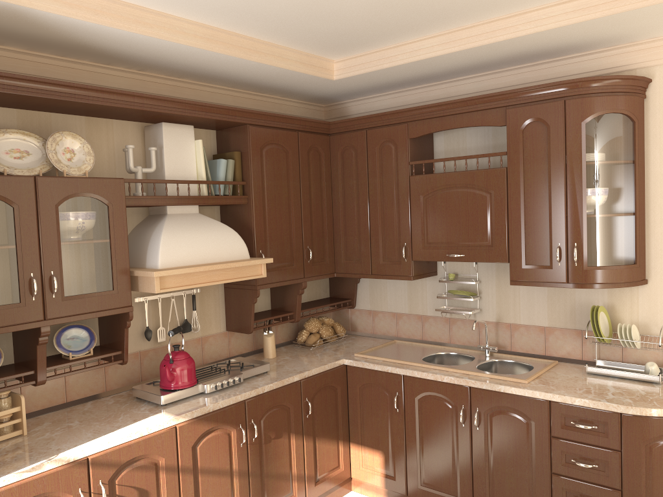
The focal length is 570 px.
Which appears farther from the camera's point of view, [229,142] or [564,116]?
[229,142]

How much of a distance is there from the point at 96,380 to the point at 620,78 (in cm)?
295

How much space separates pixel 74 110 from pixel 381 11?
149cm

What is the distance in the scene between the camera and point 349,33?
113 inches

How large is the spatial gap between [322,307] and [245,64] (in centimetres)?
167

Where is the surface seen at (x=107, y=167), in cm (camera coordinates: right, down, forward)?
(-114, -41, 292)

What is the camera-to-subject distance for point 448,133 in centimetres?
358

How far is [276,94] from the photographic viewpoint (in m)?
3.73

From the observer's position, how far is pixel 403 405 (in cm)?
322

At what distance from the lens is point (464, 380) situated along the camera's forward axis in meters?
2.95

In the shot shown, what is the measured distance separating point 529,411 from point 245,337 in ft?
5.74

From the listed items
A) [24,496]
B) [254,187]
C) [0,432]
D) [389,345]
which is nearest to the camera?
[24,496]

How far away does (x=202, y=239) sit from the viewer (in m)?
2.97

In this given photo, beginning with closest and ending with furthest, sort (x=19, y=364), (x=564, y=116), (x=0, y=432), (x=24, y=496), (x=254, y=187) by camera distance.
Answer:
(x=24, y=496) → (x=0, y=432) → (x=19, y=364) → (x=564, y=116) → (x=254, y=187)

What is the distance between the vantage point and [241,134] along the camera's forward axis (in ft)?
10.9

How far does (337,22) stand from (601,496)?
8.08ft

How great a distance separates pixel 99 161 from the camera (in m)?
2.89

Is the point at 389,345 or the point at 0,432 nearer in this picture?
the point at 0,432

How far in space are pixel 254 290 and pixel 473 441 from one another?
1443 mm

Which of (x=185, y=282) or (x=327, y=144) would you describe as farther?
(x=327, y=144)

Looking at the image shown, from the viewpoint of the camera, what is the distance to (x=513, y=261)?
305cm

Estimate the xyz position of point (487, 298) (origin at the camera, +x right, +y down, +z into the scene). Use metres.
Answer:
(0.95, 0.31, 3.49)

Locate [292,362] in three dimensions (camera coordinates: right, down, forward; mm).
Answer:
(-235, 681, 3441)
